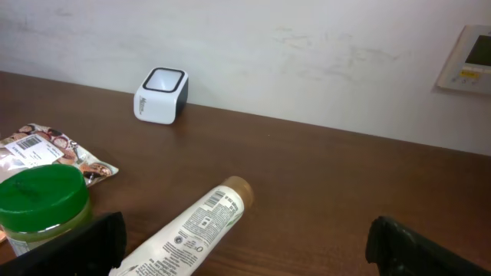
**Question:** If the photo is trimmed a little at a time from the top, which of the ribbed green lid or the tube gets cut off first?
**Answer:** The ribbed green lid

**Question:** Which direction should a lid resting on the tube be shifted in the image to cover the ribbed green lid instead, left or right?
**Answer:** Left

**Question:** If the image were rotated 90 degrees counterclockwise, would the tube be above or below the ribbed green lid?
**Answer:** Above

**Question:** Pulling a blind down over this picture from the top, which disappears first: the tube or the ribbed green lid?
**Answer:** The ribbed green lid

